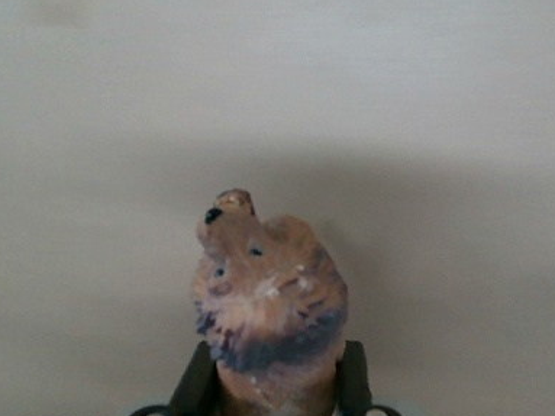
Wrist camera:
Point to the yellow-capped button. The camera can't see the yellow-capped button from here.
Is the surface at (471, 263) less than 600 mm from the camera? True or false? True.
